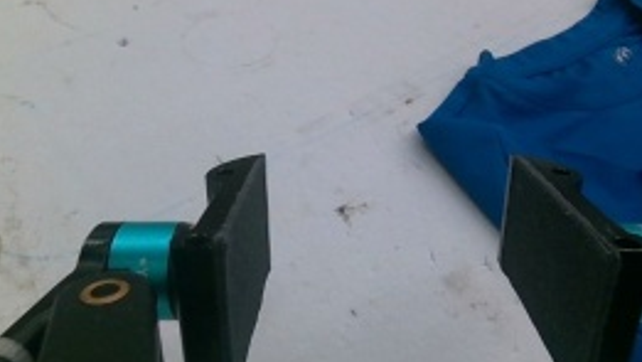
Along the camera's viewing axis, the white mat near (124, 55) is 277 millimeters out.
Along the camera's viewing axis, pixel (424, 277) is 195 millimeters out.
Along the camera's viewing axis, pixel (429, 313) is 185 millimeters out.
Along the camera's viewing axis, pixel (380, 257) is 200 millimeters out.
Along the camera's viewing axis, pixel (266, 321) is 182 millimeters out.
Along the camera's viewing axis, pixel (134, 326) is 64 millimeters out.
